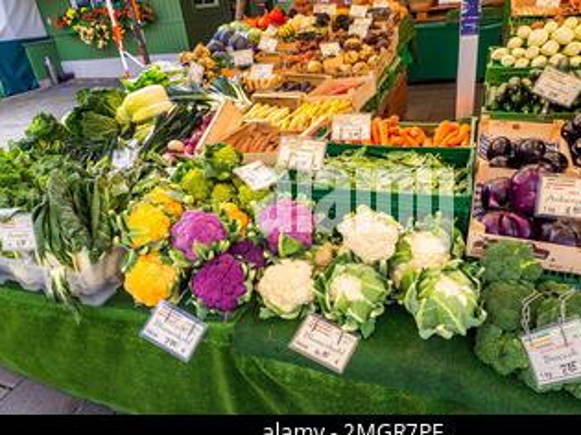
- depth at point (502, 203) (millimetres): 1633
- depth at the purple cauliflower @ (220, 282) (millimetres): 1493
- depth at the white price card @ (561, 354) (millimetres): 1236
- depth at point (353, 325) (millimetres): 1435
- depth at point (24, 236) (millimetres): 1628
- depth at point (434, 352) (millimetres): 1420
